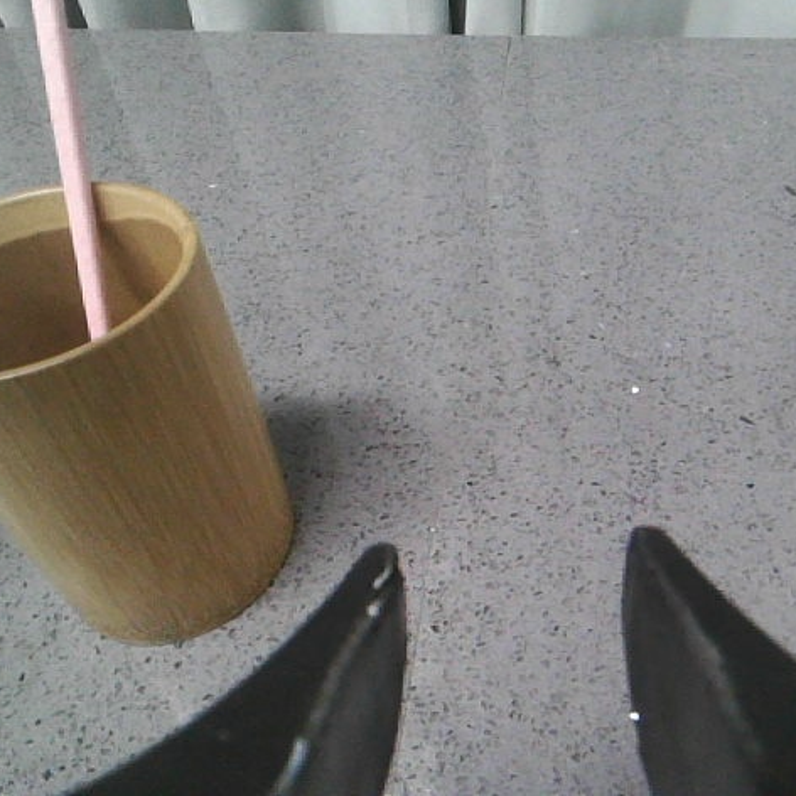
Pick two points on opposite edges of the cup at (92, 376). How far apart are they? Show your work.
Real size ≈ 14.6 cm
Endpoints: (31, 193), (180, 640)
Apparent size = √((180 − 31)² + (640 − 193)²) = 471 px
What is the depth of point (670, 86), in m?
0.540
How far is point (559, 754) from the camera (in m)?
0.251
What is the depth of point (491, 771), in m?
0.249
